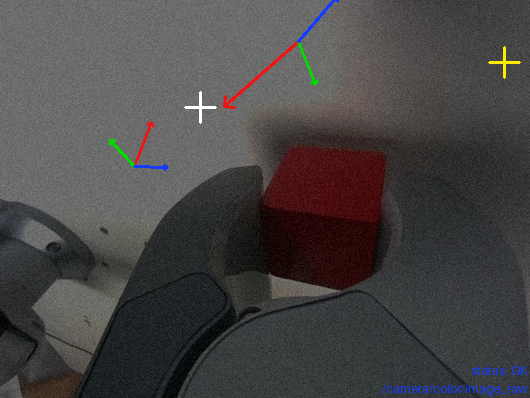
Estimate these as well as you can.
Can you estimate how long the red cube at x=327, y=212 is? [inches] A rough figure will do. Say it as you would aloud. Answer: two inches
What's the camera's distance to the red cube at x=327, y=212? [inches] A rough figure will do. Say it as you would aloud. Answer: four inches
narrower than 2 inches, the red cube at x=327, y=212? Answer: yes
